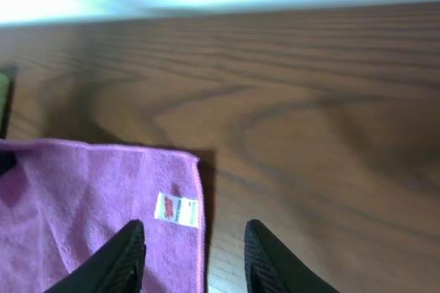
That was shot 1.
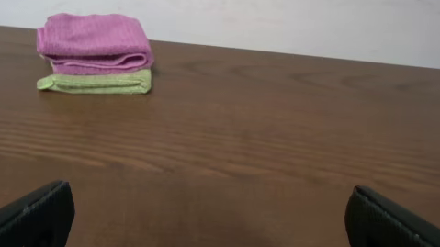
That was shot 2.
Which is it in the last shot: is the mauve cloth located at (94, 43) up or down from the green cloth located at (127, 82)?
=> up
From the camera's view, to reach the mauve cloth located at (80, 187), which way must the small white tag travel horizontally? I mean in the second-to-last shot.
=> left
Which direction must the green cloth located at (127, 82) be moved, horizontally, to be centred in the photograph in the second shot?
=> right
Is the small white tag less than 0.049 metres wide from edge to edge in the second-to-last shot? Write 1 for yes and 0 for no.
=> 1
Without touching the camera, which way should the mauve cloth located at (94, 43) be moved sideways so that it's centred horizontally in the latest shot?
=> right
